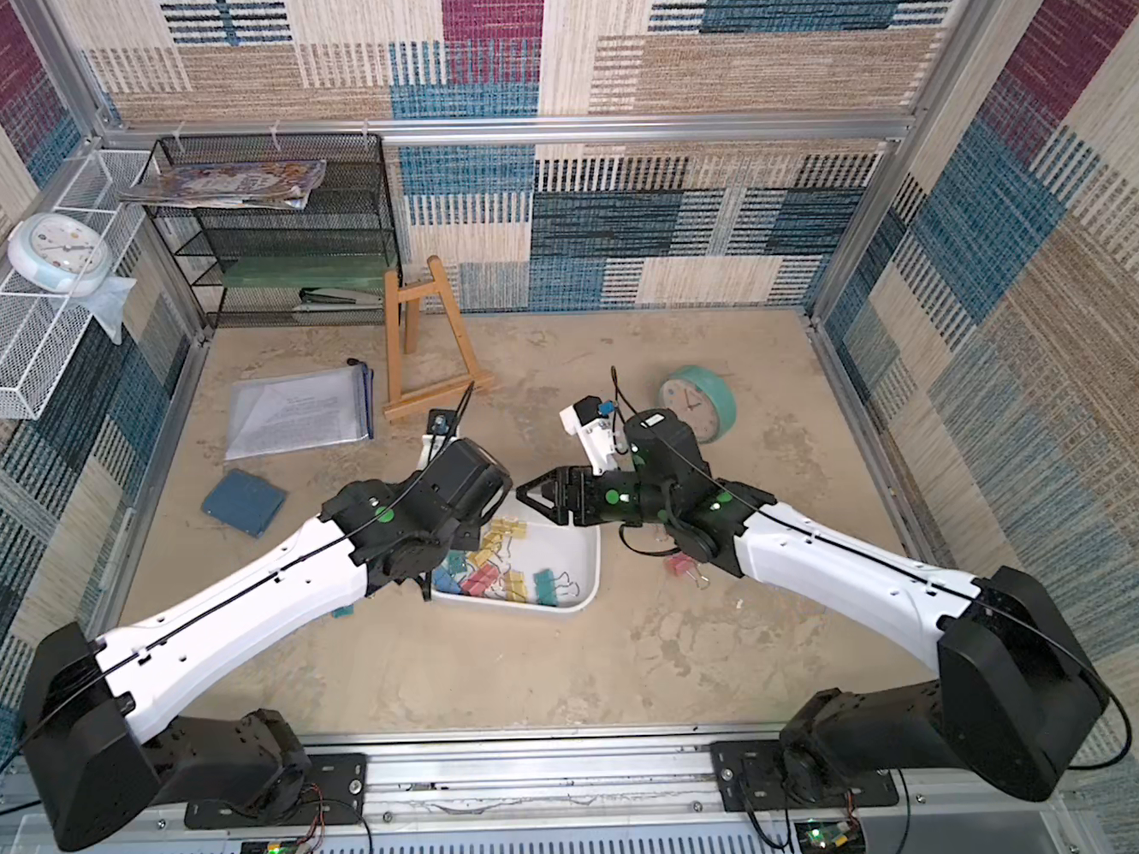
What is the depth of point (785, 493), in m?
0.99
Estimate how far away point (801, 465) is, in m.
1.02
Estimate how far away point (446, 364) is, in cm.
115.7
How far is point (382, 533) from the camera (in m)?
0.51
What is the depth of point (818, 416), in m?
1.08
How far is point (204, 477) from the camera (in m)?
1.02
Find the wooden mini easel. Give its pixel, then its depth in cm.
(430, 358), 116.9 cm
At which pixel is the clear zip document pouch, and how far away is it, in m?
(271, 416), 1.081 m
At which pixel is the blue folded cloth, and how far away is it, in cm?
(237, 493), 98.1 cm
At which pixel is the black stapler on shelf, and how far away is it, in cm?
(311, 293), 112.1 cm
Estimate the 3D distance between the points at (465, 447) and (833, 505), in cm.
68.8
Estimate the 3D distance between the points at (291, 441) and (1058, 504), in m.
1.02
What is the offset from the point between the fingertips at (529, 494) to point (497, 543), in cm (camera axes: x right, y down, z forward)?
-3.7, 9.5, 12.9
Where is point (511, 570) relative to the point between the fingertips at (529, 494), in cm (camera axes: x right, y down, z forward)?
-1.8, 12.6, 10.6
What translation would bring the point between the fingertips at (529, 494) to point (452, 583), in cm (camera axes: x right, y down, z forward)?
-10.0, 13.6, 8.0
